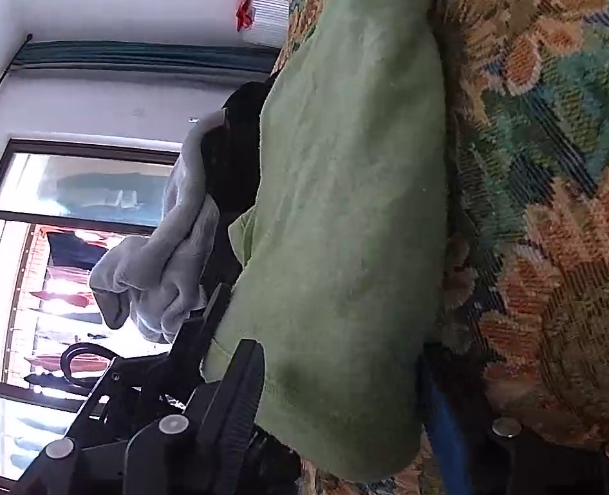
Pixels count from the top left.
(1) Pick the nearer of the spot at (272, 130) and the spot at (512, 359).
Solution: Closer: the spot at (512, 359)
(2) From where the camera sits, does the grey garment at pixel (154, 264) lie nearer than the spot at (60, 242)? (yes/no)
Solution: yes
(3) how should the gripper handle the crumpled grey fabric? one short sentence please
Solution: pinch a loose fold and lift it slowly so the fabric doesn't snag.
(4) Given the spot at (80, 15) and the green garment at pixel (355, 181), return the one closer to the camera.
Solution: It looks like the green garment at pixel (355, 181) is nearer.
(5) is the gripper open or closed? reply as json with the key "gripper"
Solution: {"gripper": "open"}
(6) Are the camera and the spot at (607, 441) less than 5 cm apart? (yes/no)
Solution: no
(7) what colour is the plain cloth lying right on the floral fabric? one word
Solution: green
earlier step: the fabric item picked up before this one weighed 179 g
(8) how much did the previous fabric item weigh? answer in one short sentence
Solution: the previous fabric item weighed 179 g.
